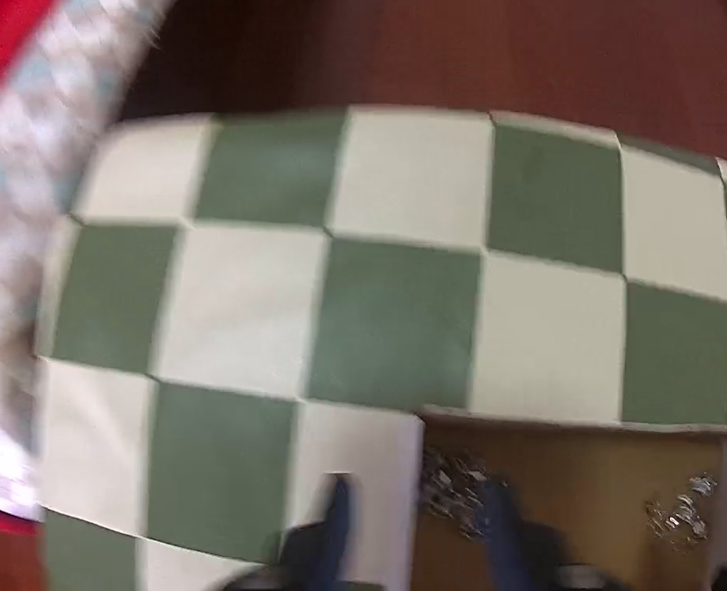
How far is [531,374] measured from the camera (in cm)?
20.3

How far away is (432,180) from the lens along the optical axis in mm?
228

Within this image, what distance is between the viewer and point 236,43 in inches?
30.97

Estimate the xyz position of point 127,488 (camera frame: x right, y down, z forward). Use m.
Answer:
(-0.116, 0.088, 0.198)

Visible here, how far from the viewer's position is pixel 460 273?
216 millimetres

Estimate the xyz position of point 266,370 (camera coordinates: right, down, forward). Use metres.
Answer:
(-0.043, 0.032, 0.209)

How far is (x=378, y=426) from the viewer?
20.0 centimetres

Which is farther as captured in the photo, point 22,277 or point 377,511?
point 22,277

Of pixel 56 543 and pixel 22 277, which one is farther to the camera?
pixel 22 277

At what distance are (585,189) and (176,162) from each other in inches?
8.41

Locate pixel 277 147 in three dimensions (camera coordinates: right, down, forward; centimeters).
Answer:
(-4.5, -7.6, 23.6)

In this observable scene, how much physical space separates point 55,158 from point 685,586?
0.453 meters

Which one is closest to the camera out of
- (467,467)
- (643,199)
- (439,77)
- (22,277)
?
(467,467)

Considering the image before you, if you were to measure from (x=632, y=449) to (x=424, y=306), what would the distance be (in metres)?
0.119

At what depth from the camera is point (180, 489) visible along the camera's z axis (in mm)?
197

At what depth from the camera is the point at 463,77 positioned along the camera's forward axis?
0.748 m

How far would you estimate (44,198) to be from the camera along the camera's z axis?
259mm

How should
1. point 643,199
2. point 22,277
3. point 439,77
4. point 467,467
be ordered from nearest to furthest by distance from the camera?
point 467,467, point 643,199, point 22,277, point 439,77

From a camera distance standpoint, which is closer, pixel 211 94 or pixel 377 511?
pixel 377 511

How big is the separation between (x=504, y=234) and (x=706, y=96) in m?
0.912

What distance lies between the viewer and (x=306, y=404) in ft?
0.670

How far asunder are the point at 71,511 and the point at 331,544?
0.186 meters

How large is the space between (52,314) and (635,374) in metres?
0.301
